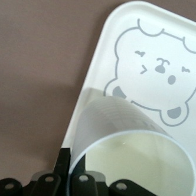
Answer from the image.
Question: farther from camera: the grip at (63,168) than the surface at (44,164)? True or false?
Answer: False.

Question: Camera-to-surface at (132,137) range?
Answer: 19.8 cm.

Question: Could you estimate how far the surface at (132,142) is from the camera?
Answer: 19.6 cm.

